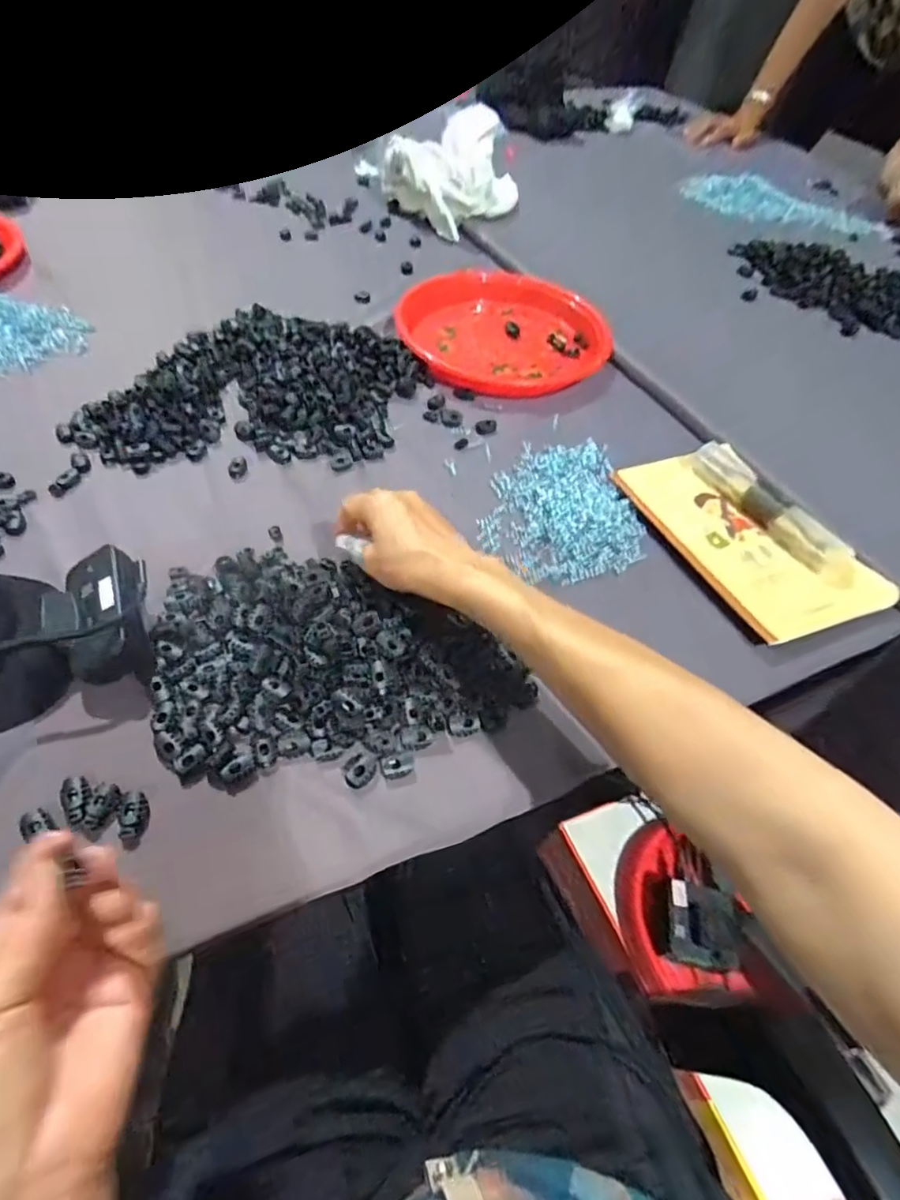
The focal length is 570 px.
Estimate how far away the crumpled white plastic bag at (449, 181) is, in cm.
94.1
